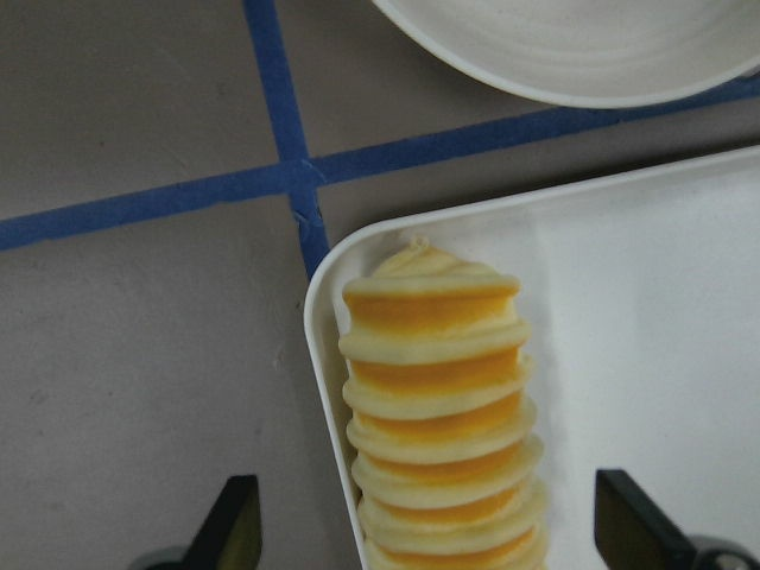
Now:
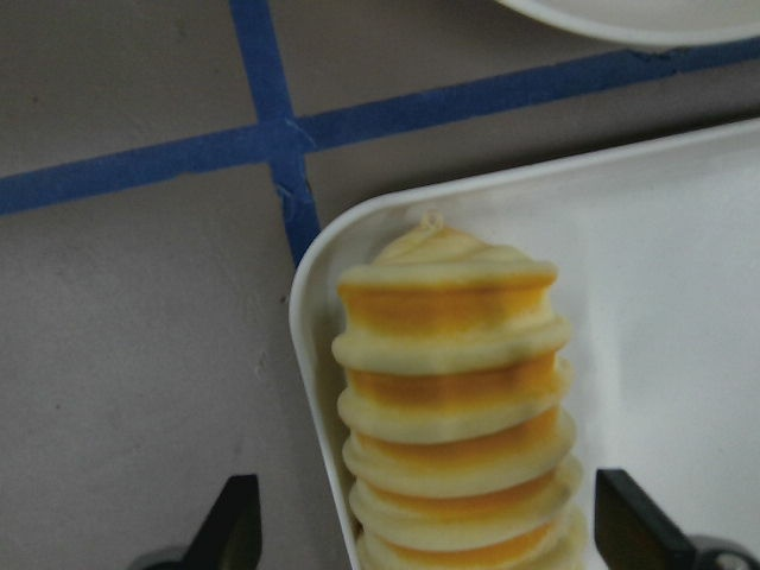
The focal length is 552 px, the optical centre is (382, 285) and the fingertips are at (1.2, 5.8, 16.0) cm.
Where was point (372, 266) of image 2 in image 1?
[370, 279]
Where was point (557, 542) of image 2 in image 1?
[521, 504]
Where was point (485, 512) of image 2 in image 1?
[461, 476]
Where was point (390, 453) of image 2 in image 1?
[384, 428]
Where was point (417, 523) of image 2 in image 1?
[407, 486]
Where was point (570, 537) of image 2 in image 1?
[533, 500]
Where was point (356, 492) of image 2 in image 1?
[358, 463]
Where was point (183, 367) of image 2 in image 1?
[214, 361]
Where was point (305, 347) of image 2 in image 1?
[316, 344]
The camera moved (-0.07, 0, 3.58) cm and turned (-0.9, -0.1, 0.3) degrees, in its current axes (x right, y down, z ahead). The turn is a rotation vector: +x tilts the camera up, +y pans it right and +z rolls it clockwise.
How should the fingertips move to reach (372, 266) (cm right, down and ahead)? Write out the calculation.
In image 1: (370, 279)
Lens distortion: small
With the camera's turn undone = (370, 279) rotated by (0.9, 0.1, -0.3) degrees = (371, 270)
Disparity in y = 270 - 266 = 4 px, too small to triangulate
Depth by eye: about 14.0 cm
Right of the camera = (x - centre x) * depth / focal length = (372 - 382) * 14.0 / 552 = -0.3 cm
Down from the camera = (y - centre y) * depth / focal length = (266 - 285) * 14.0 / 552 = -0.5 cm
From the fingertips = (right, down, depth) - fingertips = (-0.3, -0.5, 14.0) - (1.2, 5.8, 16.0) = (-1.5, -6.3, -2.0) cm
Would closing now pinch that exact spot? no
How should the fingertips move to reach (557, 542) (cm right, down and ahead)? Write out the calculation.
In image 1: (521, 504)
Lens distortion: small
With the camera's turn undone = (521, 504) rotated by (0.9, 0.1, -0.3) degrees = (522, 493)
Disparity in y = 493 - 542 = -49 px
Pixels from centre = 493 - 285 = 208 px
Depth = (focal length * move down - pixels from centre * move ahead) / disparity = (552 * 0 - 208 * 3.58) / (-49) = (0 - 744.64) / (-49) = -744.64 / (-49) = 15.2 cm
Right of the camera = (x - centre x) * depth / focal length = (557 - 382) * 15.2 / 552 = 4.8 cm
Down from the camera = (y - centre y) * depth / focal length = (542 - 285) * 15.2 / 552 = 7.1 cm
From the fingertips = (right, down, depth) - fingertips = (4.8, 7.1, 15.2) - (1.2, 5.8, 16.0) = (3.6, 1.3, -0.8) cm
Would closing now pinch that exact spot? maybe
